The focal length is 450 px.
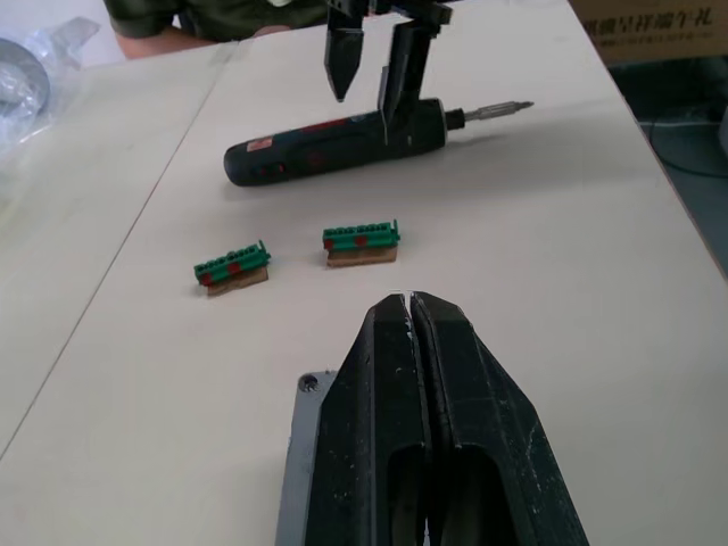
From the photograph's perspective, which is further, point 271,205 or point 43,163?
point 43,163

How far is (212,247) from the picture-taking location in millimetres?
333

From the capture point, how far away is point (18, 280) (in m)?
0.354

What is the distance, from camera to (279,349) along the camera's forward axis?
0.850 ft

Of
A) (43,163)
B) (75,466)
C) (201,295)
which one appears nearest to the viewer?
(75,466)

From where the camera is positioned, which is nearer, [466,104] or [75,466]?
[75,466]

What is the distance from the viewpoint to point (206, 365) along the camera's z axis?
26.2 cm

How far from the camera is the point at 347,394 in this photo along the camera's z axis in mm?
67

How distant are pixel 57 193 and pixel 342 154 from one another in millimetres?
304

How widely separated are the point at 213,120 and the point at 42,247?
20.6 cm

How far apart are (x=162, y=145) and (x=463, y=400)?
483 millimetres

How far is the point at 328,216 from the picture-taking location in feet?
1.083

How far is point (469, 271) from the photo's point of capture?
0.271 meters

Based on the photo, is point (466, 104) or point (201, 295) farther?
point (466, 104)

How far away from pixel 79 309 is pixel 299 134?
0.207 m

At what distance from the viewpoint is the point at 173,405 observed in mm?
248

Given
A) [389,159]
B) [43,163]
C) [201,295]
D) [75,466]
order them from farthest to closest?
[43,163]
[389,159]
[201,295]
[75,466]

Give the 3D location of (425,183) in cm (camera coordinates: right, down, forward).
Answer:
(4.5, -6.5, 33.3)

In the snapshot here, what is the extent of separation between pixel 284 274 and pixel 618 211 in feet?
0.716

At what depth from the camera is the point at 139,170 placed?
436 millimetres

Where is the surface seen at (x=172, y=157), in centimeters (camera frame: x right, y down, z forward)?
(-19.3, -11.3, 44.1)

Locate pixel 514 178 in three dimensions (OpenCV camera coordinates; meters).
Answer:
(0.106, -0.067, 0.319)

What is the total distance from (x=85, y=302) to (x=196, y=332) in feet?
0.349
